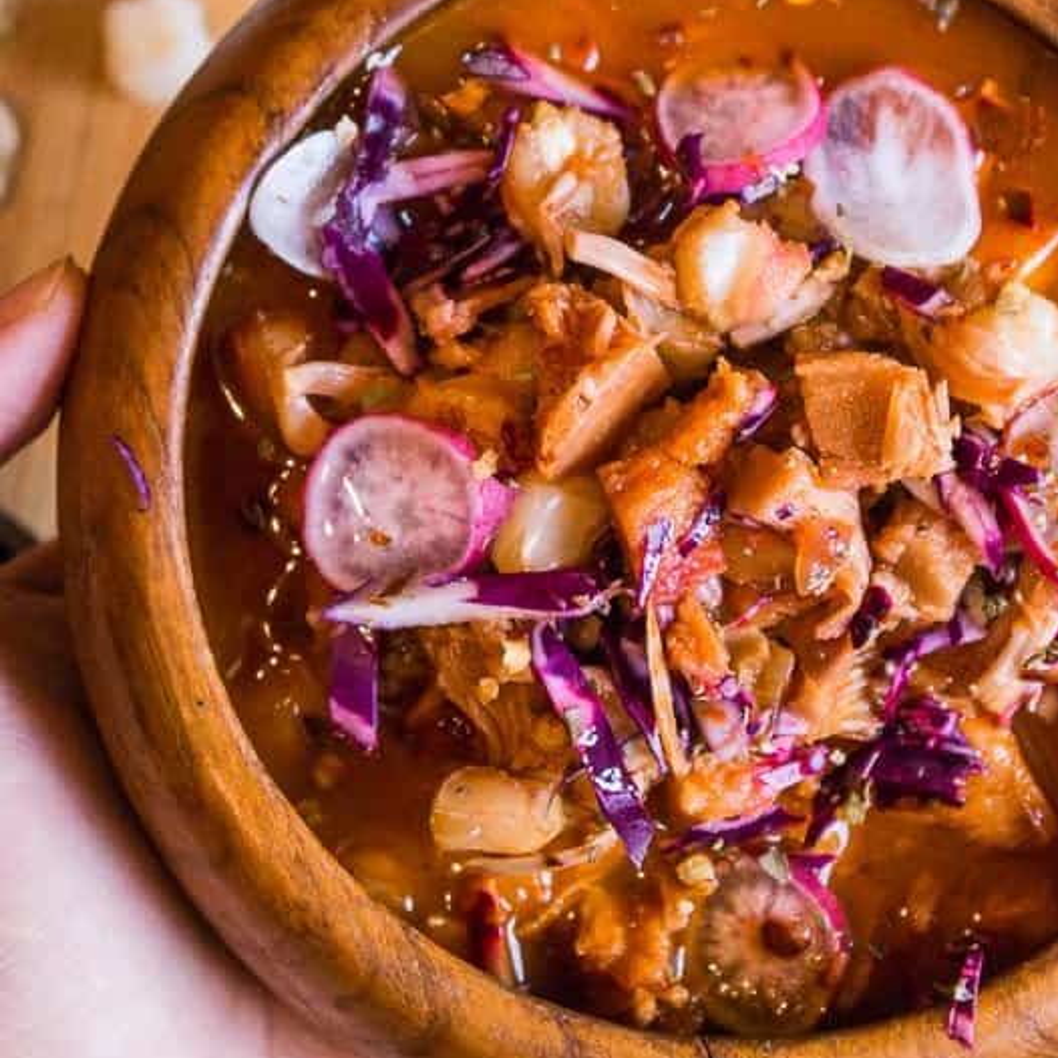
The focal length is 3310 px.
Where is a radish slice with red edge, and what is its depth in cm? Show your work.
Position in the image: (397, 501)
Opposite edges: (304, 509), (511, 493)
Apparent size = sqrt((511 - 304)^2 + (509 - 493)^2) = 208 px
Physical size: about 2.5 cm
Distance = focal length * physical size / apparent size = 3310 * 2.5 / 208 = 39.8 cm
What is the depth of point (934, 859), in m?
0.411
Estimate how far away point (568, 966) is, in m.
0.407
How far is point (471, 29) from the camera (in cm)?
40.9
